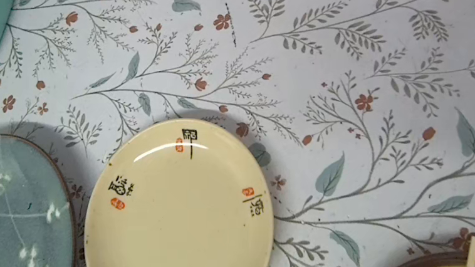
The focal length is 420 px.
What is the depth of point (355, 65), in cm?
34.2
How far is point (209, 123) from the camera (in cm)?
33.9
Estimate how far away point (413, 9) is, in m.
0.345
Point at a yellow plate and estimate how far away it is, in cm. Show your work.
Position in the image: (180, 213)
Endpoints: (85, 232), (272, 232)
Apparent span = 272 - 85 = 187 px
Actual span ≈ 14.9 cm
Distance from the camera = focal length * actual span / apparent span = 420 * 14.9 / 187 = 33.5 cm
